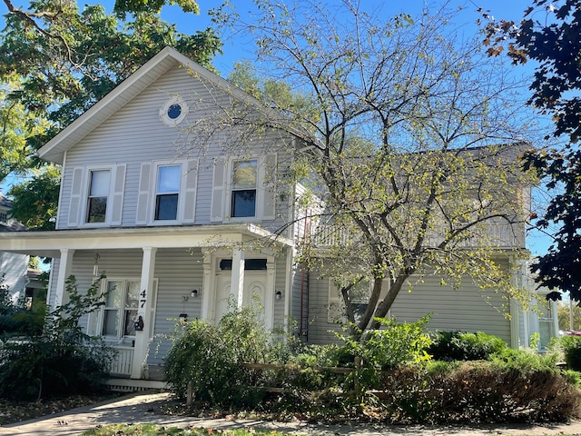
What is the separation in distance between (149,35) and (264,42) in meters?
13.4

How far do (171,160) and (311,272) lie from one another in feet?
16.4

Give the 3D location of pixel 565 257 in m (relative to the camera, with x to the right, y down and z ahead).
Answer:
(2.66, 0.38, 4.93)

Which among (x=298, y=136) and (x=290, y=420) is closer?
(x=290, y=420)

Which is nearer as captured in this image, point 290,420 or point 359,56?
point 290,420

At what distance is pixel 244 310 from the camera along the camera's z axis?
30.7ft

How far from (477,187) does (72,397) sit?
883cm

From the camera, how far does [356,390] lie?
8.05 m

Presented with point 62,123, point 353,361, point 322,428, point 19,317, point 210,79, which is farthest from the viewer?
point 62,123

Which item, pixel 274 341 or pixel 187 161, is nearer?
pixel 274 341

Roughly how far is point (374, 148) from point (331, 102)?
129 centimetres

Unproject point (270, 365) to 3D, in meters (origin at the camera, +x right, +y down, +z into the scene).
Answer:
(-0.34, 2.53, 8.73)

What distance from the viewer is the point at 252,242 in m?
11.0

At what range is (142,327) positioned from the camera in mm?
11180

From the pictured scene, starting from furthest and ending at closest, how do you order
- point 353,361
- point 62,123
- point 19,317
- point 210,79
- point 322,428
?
point 62,123 > point 210,79 > point 19,317 > point 353,361 > point 322,428

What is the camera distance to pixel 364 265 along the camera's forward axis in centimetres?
1091

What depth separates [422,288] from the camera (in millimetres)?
13172

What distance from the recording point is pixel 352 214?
933cm

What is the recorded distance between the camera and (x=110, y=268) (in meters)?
14.7

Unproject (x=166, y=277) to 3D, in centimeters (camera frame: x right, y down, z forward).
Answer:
(-339, 163, 1389)

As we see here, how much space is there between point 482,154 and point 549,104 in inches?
177

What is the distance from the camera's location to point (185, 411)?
334 inches

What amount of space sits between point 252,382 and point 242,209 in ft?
17.6
